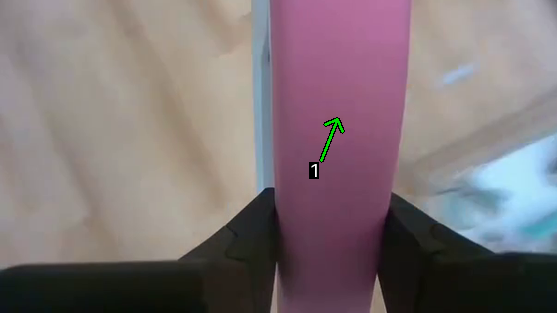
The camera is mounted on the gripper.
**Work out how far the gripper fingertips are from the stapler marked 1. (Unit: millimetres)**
roughly 42 millimeters

